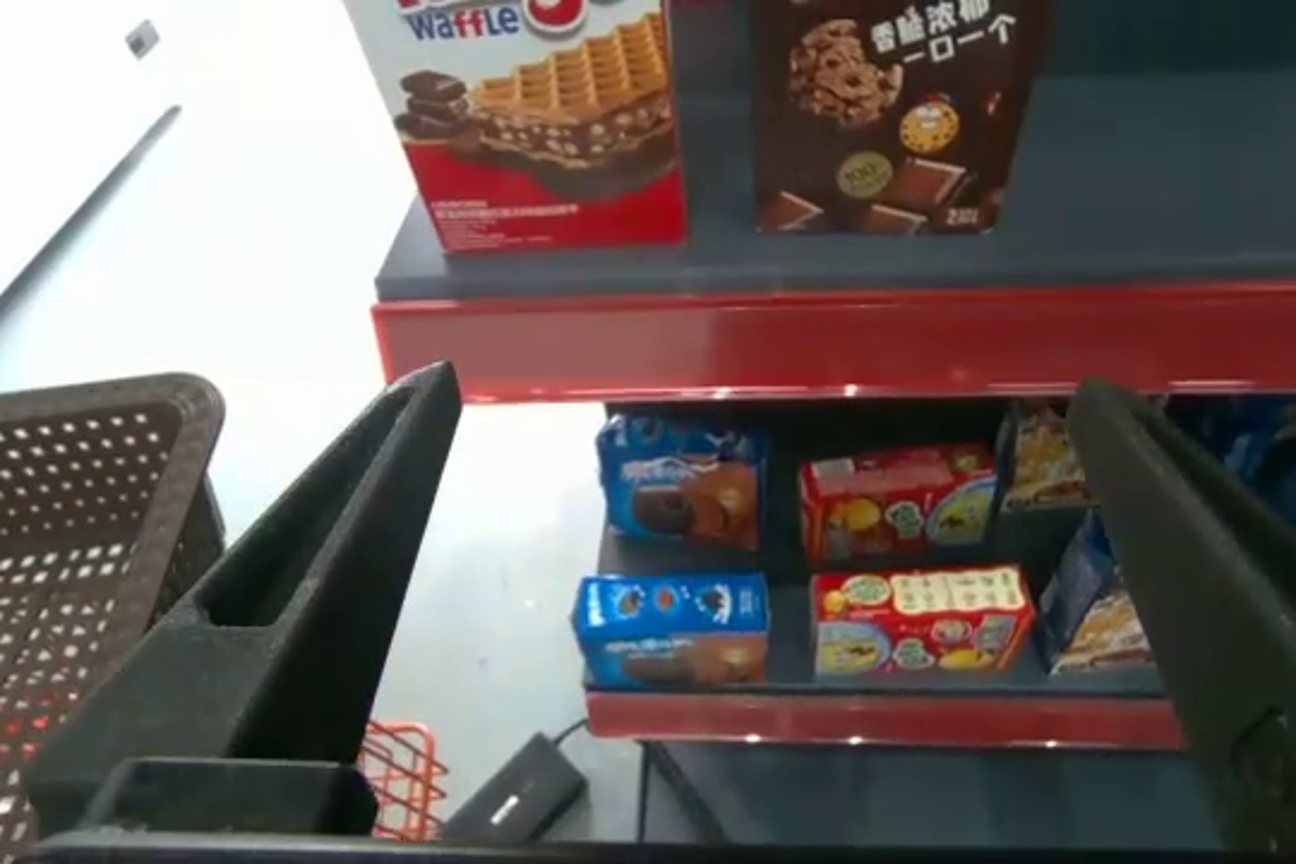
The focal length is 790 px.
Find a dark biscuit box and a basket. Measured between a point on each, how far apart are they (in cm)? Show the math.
Dark biscuit box: at (889, 80), depth ≈ 22.9 cm
Basket: at (73, 502), depth ≈ 35.4 cm
Gap across the image ≈ 36.7 cm
Depth gap = 35.4 - 22.9 = 12.5 cm
Straight-line distance = √(gap across the image² + depth gap²) = √(36.7² + 12.5²) = 38.8 cm
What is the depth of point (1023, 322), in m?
0.27
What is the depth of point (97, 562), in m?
0.36
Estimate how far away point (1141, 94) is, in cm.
33.3
